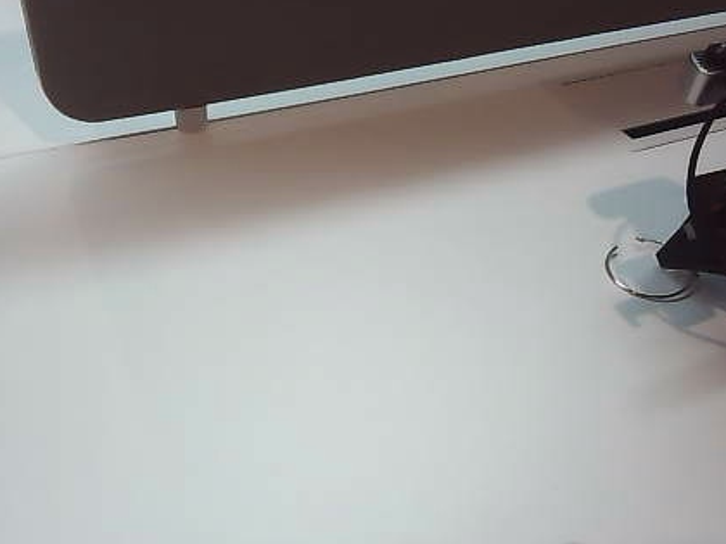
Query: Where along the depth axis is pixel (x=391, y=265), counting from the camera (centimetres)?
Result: I'd estimate 50.3 centimetres.
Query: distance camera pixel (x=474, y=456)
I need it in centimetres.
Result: Roughly 39.5 centimetres from the viewpoint.
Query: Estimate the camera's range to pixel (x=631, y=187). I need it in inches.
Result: Looks like 23.3 inches.
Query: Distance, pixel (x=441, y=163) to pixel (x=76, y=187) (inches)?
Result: Approximately 10.3 inches.
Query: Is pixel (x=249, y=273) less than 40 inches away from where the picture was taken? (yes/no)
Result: yes
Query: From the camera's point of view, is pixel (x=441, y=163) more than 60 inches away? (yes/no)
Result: no
